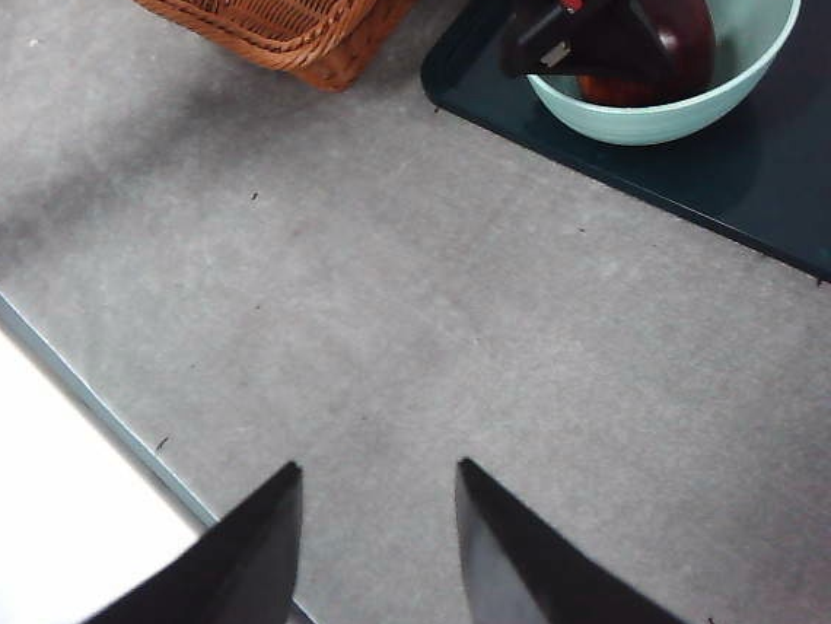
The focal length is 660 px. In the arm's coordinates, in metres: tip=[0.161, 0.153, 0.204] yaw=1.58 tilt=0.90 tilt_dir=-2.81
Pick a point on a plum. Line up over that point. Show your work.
Plum: at (678, 28)
Going straight down, the gripper lands at: (532, 581)
Error right in the image ~ 0.093 m
Error up in the image ~ 0.214 m
Image right, in the arm's axes = (cos(yaw), sin(yaw)) = (cos(1.58), sin(1.58)) = (-0.009, 1.000)
Image up, in the arm's axes = (-sin(yaw), cos(yaw)) = (-1.000, -0.009)
Move = error right * image right + error up * image up = 0.093 * (-0.009, 1.000) + 0.214 * (-1.000, -0.009) = (-0.215, 0.091) m
Target = tip + move = (0.161, 0.153) + (-0.215, 0.091) = (-0.054, 0.244) m
Distance to move = sqrt((-0.215)**2 + 0.091**2) = 0.233 m
Lined up before the move (within 0.02 m)? 0.233 >= 0.02, so no
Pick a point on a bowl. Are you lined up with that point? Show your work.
Bowl: at (758, 66)
Going straight down, the gripper lands at: (532, 581)
Error right in the image ~ 0.117 m
Error up in the image ~ 0.183 m
Image right, in the arm's axes = (cos(yaw), sin(yaw)) = (cos(1.58), sin(1.58)) = (-0.009, 1.000)
Image up, in the arm's axes = (-sin(yaw), cos(yaw)) = (-1.000, -0.009)
Move = error right * image right + error up * image up = 0.117 * (-0.009, 1.000) + 0.183 * (-1.000, -0.009) = (-0.184, 0.115) m
Target = tip + move = (0.161, 0.153) + (-0.184, 0.115) = (-0.023, 0.268) m
Distance to move = sqrt((-0.184)**2 + 0.115**2) = 0.217 m
Lined up (within 0.02 m)? 0.217 >= 0.02, so no
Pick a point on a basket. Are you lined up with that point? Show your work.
Basket: at (276, 13)
Going straight down, the gripper lands at: (532, 581)
Error right in the image ~ -0.134 m
Error up in the image ~ 0.363 m
Image right, in the arm's axes = (cos(yaw), sin(yaw)) = (cos(1.58), sin(1.58)) = (-0.009, 1.000)
Image up, in the arm's axes = (-sin(yaw), cos(yaw)) = (-1.000, -0.009)
Move = error right * image right + error up * image up = -0.134 * (-0.009, 1.000) + 0.363 * (-1.000, -0.009) = (-0.362, -0.137) m
Target = tip + move = (0.161, 0.153) + (-0.362, -0.137) = (-0.201, 0.016) m
Distance to move = sqrt((-0.362)**2 + (-0.137)**2) = 0.387 m
Lined up (within 0.02 m)? 0.387 >= 0.02, so no
